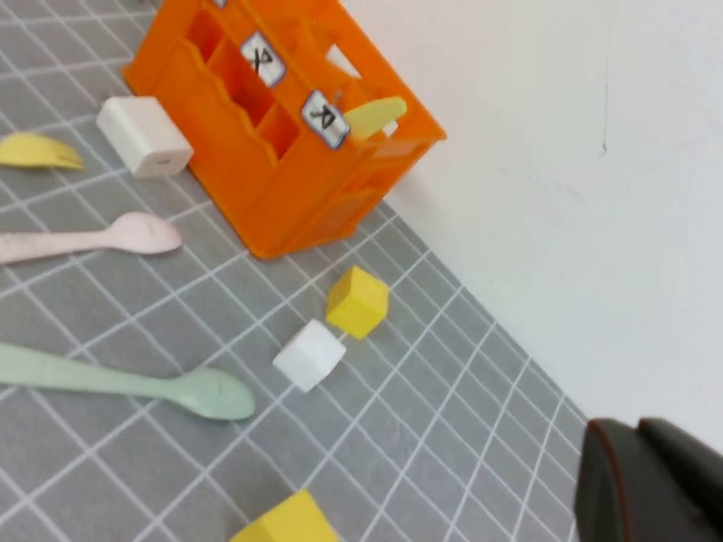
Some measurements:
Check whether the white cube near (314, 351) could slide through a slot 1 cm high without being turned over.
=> No
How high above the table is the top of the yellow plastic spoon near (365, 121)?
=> 17.2 cm
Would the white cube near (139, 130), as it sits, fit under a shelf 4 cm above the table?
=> Yes
